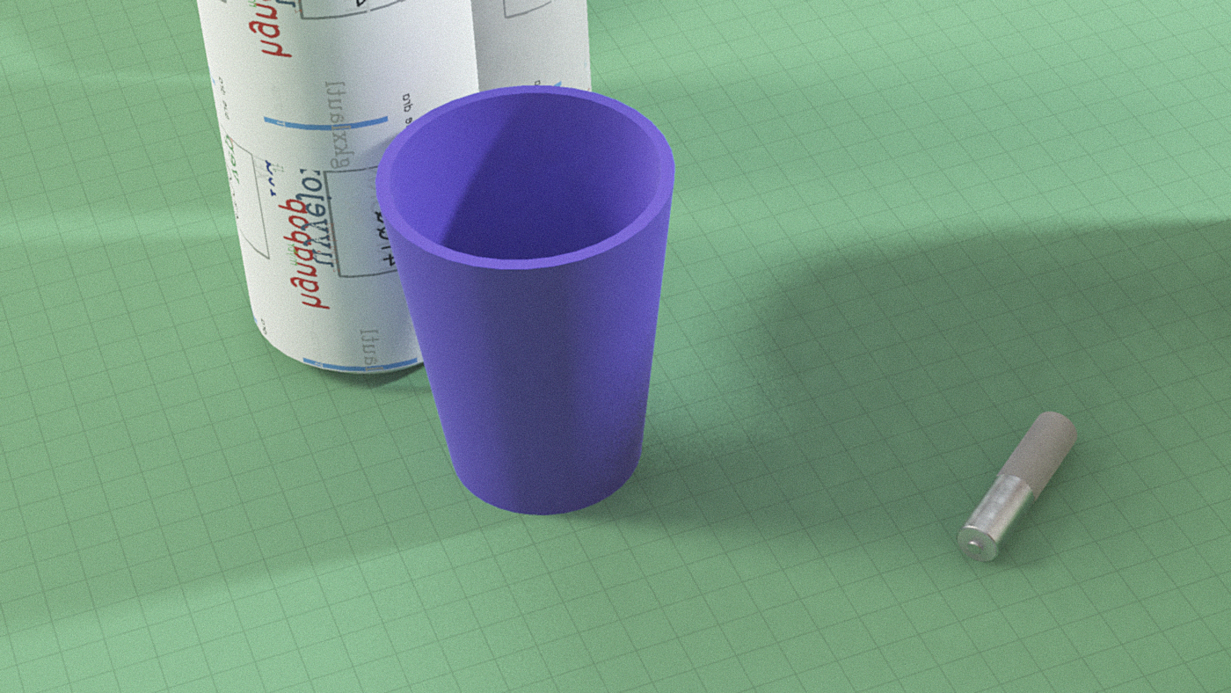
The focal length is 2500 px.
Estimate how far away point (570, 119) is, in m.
0.571
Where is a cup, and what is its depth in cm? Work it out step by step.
Pixel: (535, 326)
Edges: (486, 501), (536, 85)
Size in the image = sqrt((536 - 486)**2 + (501 - 85)**2) = 419 px
Real size ~ 9.8 cm
Depth = focal length * real size / size in the image = 2500 * 9.8 / 419 = 58.5 cm
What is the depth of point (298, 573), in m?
0.574
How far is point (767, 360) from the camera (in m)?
0.622
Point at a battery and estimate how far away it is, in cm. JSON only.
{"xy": [1016, 487], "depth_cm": 57.1}
